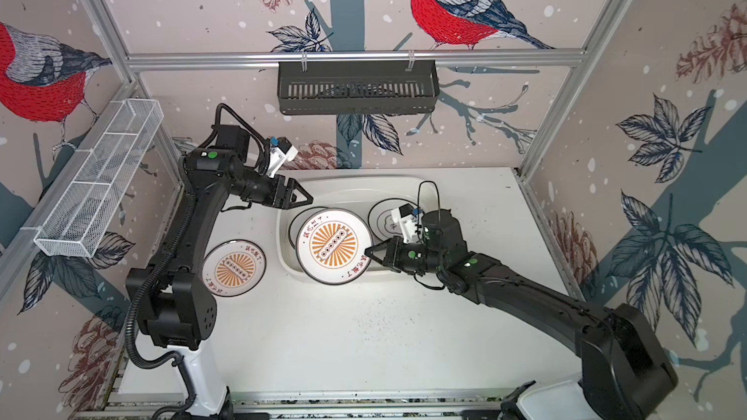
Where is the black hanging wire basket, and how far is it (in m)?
(324, 87), 1.080 m
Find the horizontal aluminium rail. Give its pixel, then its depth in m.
(64, 56), 0.771 m
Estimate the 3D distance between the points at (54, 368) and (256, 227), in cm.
55.8
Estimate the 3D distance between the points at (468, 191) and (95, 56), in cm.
112.2
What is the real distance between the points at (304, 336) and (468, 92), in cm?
81.7
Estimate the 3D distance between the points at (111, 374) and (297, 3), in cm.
100.3
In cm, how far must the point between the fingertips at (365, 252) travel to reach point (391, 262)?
11.2
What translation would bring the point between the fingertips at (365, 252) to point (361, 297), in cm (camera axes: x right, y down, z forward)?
0.0, 13.4, 12.5
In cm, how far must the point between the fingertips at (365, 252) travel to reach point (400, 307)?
21.2
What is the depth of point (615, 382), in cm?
42.2
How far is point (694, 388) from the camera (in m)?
0.681
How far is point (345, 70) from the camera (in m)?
0.948
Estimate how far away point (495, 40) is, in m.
0.934
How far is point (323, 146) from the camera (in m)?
1.202
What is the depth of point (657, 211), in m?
0.737
